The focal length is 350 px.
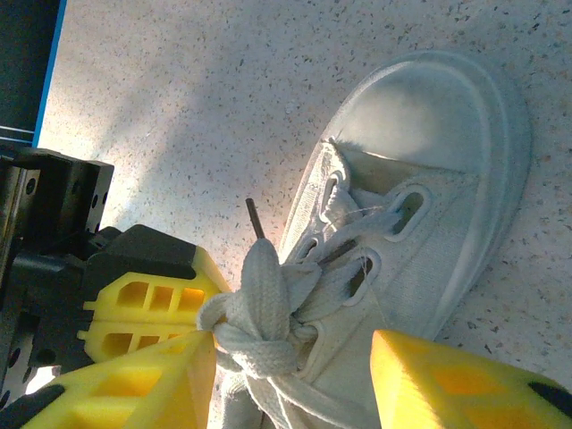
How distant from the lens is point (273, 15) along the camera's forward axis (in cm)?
24.9

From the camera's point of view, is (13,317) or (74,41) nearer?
(13,317)

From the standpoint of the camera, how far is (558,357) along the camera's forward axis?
14.7 centimetres

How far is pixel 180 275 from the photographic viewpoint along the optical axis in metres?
0.137

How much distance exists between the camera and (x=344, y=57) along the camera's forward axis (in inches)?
8.38

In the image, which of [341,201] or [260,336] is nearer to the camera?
[260,336]

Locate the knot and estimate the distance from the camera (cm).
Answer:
(260, 308), 12.1 cm

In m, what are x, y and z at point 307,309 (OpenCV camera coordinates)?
(0.008, 0.036, 0.137)

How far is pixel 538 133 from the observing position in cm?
15.3

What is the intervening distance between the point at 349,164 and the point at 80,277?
115 mm

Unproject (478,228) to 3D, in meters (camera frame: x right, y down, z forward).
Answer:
(0.072, 0.004, 0.130)

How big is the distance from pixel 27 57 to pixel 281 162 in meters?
0.544

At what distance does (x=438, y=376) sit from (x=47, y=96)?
2.101 ft

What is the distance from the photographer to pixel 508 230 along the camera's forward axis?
15.9 cm

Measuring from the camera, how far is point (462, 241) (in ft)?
0.431

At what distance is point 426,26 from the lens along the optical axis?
7.20 inches

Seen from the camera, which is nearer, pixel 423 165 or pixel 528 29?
pixel 423 165

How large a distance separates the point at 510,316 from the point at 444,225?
0.216ft
